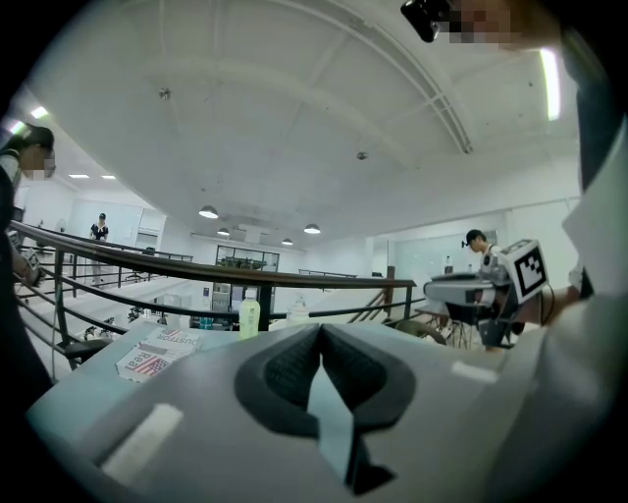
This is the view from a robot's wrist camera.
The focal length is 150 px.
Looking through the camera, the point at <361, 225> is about 4.4 meters away.
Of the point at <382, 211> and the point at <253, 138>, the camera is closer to the point at <253, 138>.
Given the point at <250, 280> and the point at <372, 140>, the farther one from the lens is the point at <372, 140>.
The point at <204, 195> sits 4.4 meters from the camera.
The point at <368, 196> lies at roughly 4.2 meters from the camera.
